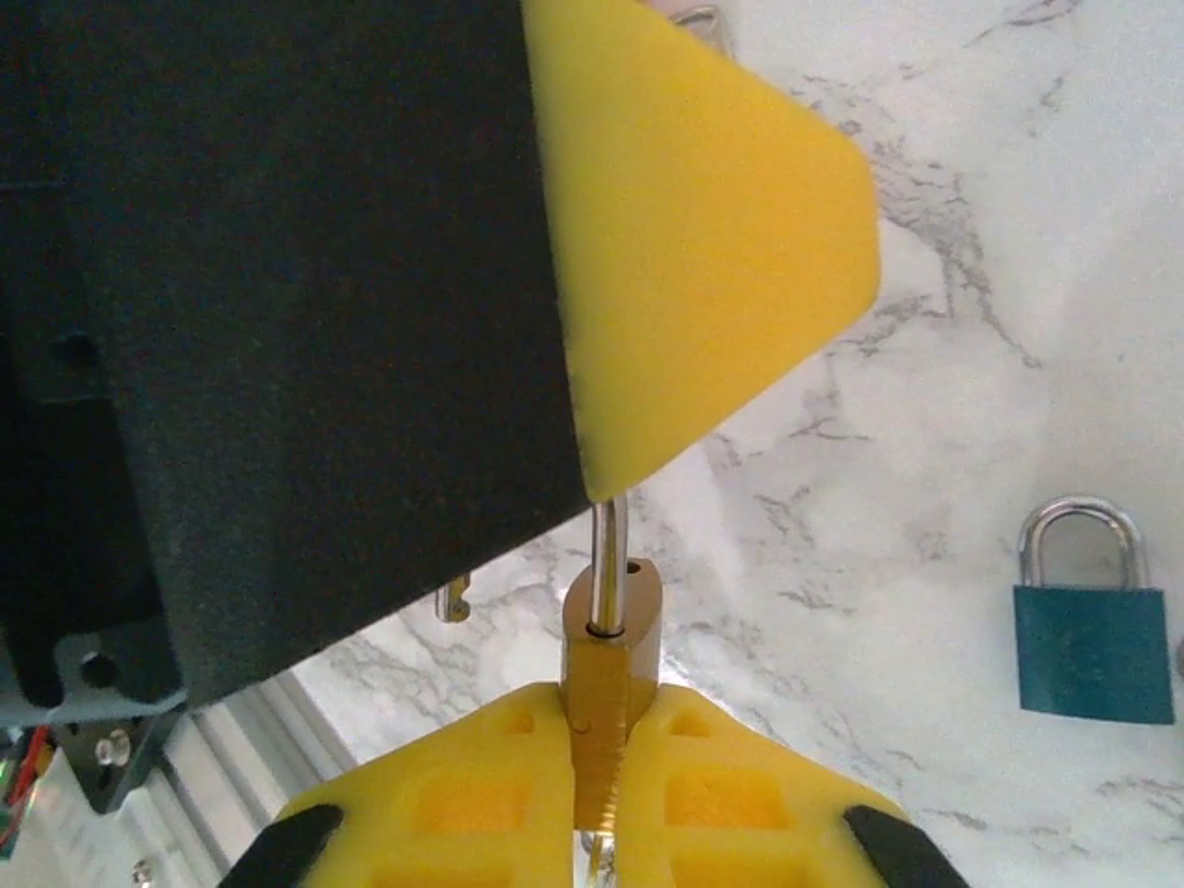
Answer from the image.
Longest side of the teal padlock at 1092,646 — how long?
43 mm

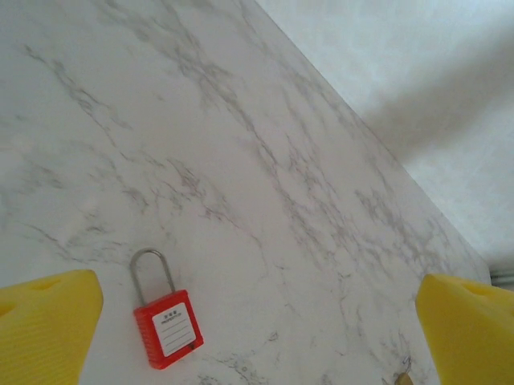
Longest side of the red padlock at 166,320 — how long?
88 mm

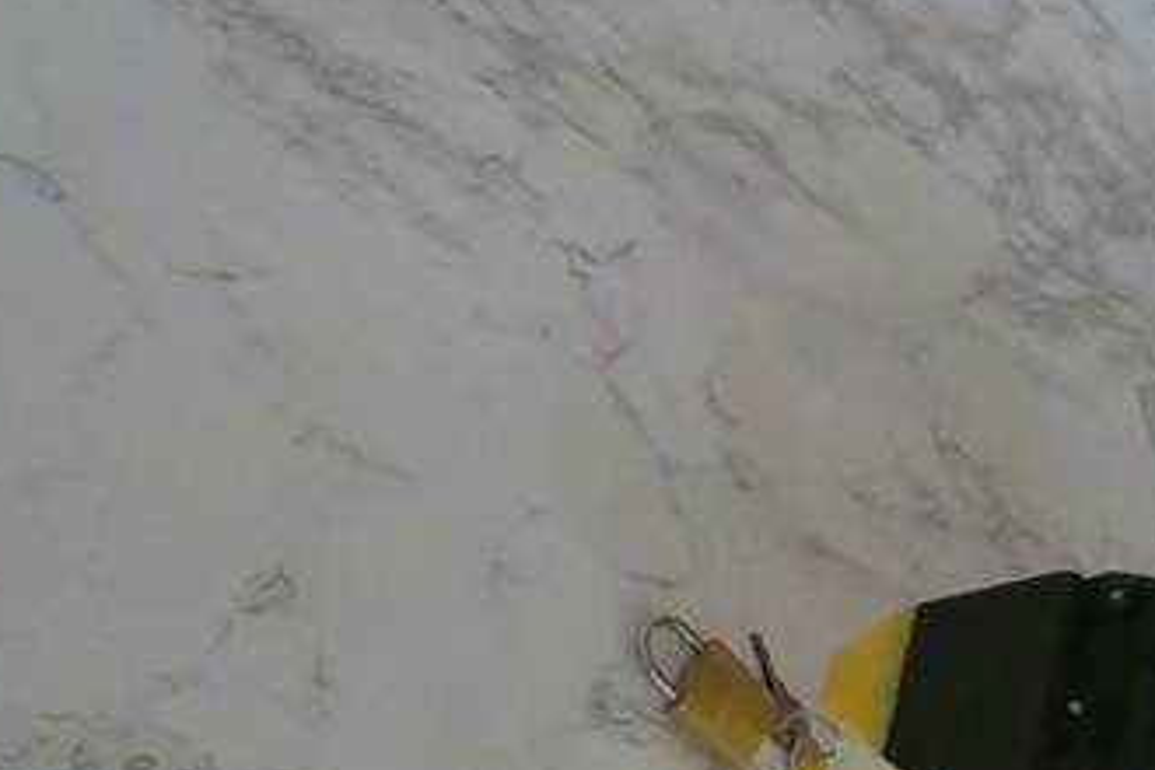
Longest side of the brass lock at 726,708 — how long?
41 mm

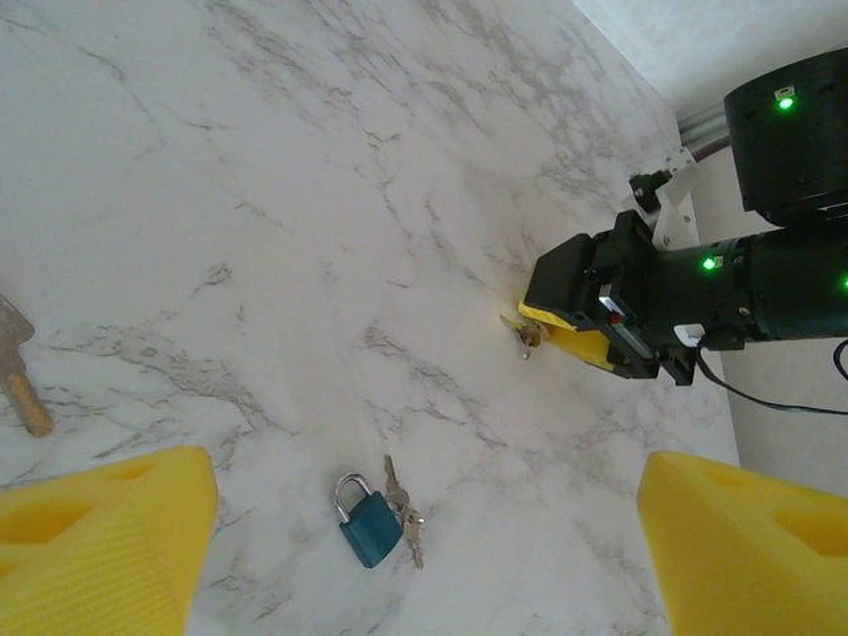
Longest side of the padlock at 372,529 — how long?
41 mm

